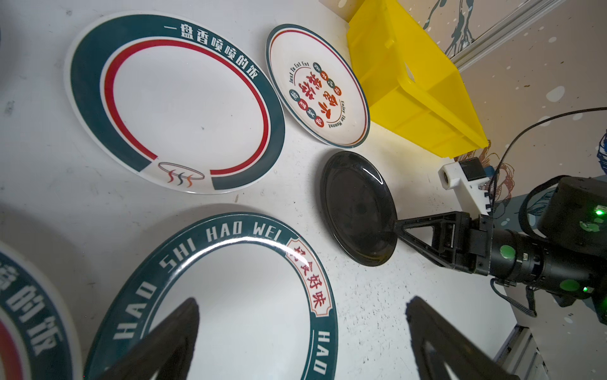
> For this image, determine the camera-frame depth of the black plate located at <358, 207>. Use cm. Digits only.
31
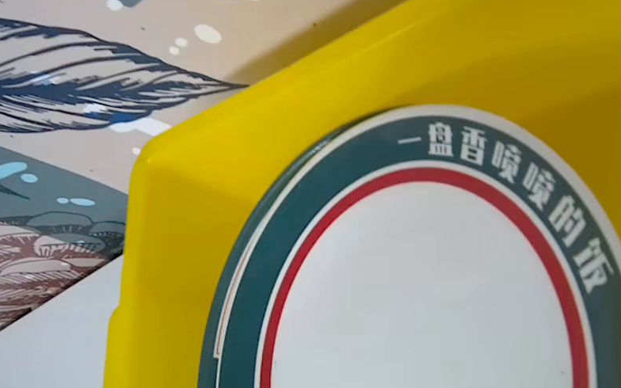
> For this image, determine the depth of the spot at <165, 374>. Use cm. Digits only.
26
